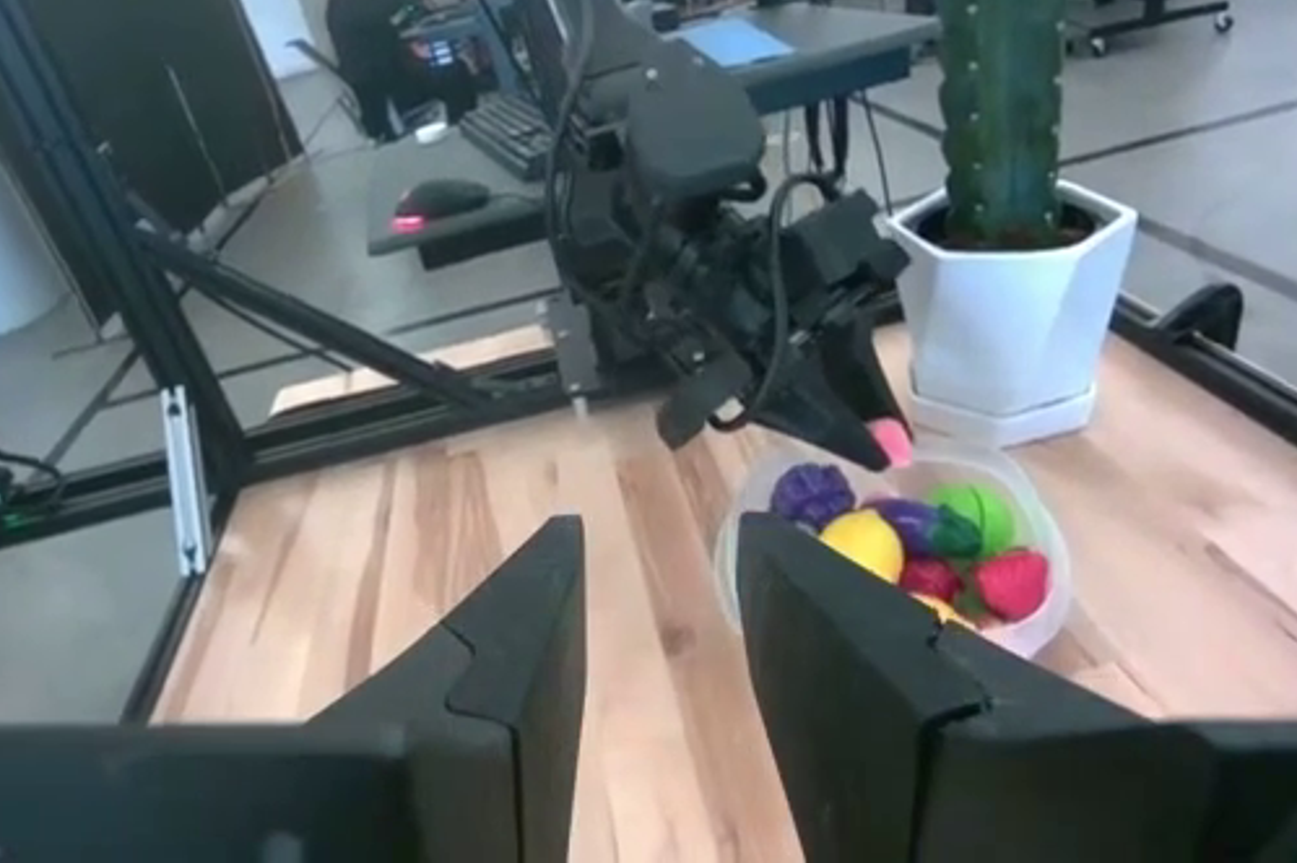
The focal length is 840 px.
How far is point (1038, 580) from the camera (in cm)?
39.2
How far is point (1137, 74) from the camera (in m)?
3.806
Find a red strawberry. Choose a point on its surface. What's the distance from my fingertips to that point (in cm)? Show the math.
Where the fingertips would meet: pixel (665, 541), depth ≈ 10.9 cm
Red strawberry: pixel (1009, 578), depth ≈ 39.8 cm
Forward = object depth - fingertip depth = 39.8 - 10.9 = 28.9 cm
Right of the fingertips ≈ 19.3 cm
Down from the fingertips ≈ 6.7 cm
Straight-line distance = √(forward² + right² + down²) = √(28.9² + 19.3² + 6.7²) = 35.4 cm
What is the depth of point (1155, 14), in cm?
408.8
